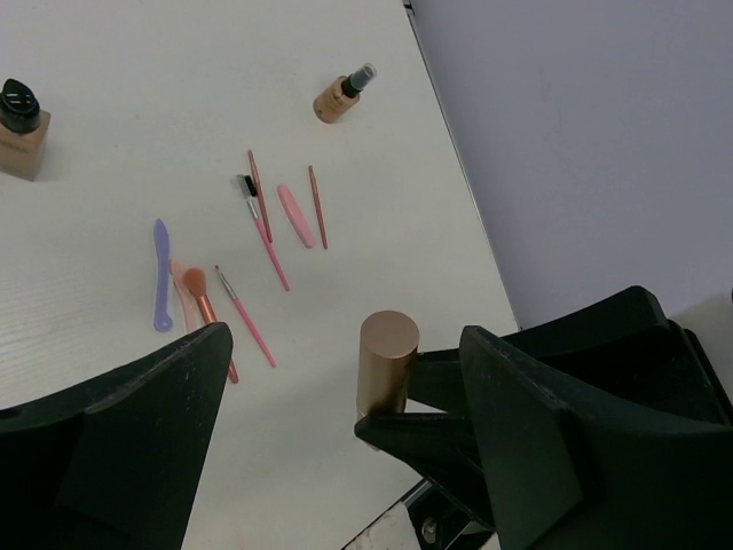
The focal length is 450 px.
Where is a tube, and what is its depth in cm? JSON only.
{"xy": [387, 358], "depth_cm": 14.7}
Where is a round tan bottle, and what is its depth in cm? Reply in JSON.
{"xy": [341, 97], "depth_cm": 53.0}
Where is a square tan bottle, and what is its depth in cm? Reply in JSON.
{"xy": [21, 126], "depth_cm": 29.8}
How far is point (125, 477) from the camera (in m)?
0.08
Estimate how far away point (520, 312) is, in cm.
79.4
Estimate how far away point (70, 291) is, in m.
0.36
